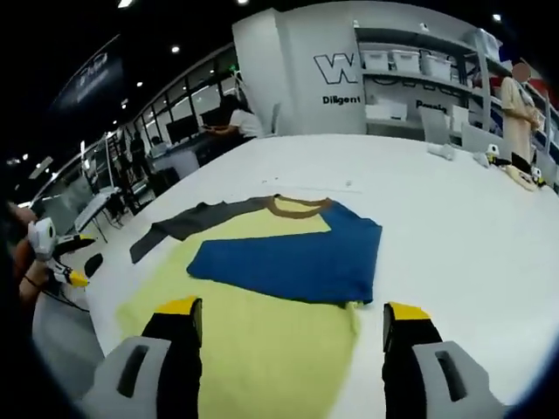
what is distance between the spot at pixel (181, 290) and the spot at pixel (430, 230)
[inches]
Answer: 17.1 inches.
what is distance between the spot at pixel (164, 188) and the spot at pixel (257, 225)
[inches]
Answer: 98.5 inches.
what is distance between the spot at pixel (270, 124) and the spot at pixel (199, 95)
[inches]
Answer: 95.0 inches.
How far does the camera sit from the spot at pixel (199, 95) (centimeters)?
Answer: 306.0 centimeters.
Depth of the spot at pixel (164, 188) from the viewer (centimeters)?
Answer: 213.5 centimeters.
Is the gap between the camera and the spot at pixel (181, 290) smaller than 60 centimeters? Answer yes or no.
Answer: Yes.
